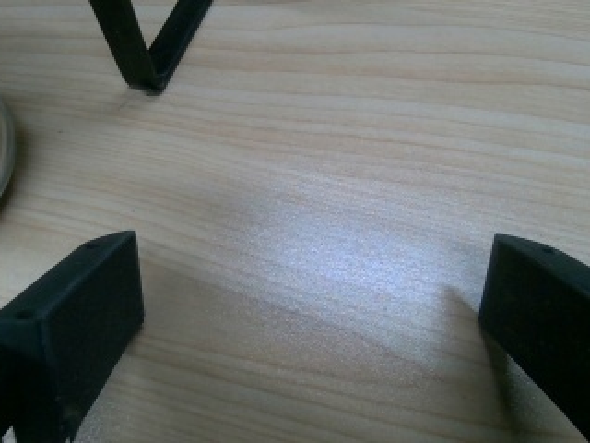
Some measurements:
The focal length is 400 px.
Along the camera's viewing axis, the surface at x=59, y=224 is 59 mm out.
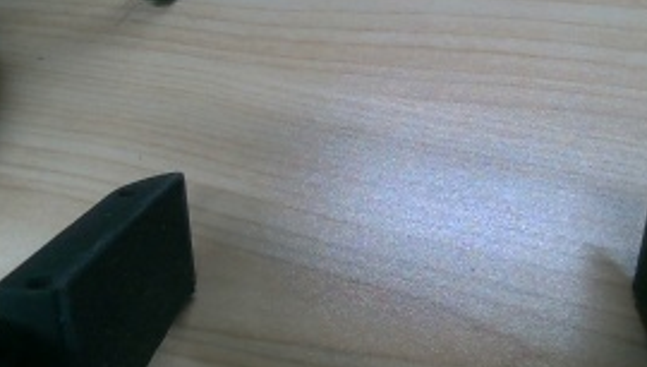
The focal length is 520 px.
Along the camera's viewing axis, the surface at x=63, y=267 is 36 mm out.
